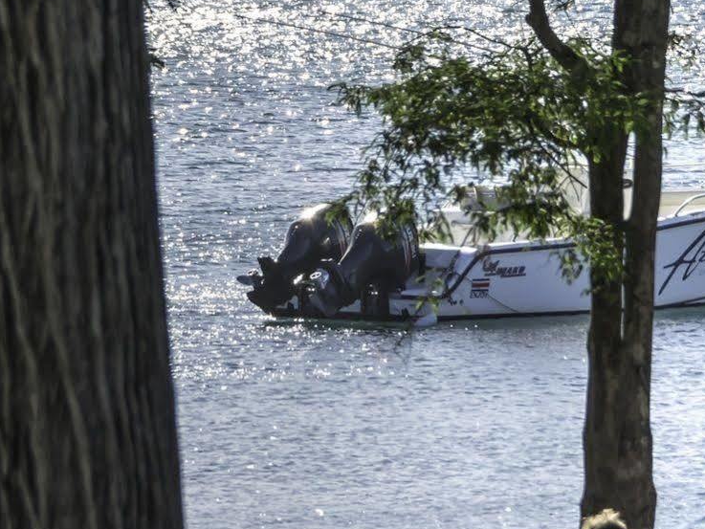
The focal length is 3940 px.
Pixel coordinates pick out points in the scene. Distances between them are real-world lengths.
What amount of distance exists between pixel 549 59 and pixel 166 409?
605 inches

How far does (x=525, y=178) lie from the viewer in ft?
71.3

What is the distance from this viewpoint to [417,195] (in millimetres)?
22604

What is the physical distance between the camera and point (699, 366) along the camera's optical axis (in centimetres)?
7618

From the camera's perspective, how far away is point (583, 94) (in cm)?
2123

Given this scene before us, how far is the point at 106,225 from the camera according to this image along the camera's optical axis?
716cm

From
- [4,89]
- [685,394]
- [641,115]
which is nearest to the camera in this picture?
[4,89]

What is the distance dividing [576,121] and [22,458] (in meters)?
14.2

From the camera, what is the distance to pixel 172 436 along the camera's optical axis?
7325 mm

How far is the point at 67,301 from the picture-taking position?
7090 millimetres

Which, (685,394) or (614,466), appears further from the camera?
(685,394)

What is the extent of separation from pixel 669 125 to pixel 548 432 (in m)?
45.2

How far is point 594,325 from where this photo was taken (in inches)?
861

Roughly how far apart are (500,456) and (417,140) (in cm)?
4249

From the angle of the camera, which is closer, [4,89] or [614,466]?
[4,89]

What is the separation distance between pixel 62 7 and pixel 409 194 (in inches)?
609

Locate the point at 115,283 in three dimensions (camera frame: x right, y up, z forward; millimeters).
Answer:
(-431, -35, 7150)

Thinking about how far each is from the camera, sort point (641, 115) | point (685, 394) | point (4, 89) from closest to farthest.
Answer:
point (4, 89) → point (641, 115) → point (685, 394)

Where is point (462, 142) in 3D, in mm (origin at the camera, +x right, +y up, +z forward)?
(604, 672, 21644)

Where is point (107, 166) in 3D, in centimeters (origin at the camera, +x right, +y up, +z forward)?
(-45, 18, 716)

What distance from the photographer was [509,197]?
22011mm

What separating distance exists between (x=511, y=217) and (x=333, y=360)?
57.4 meters
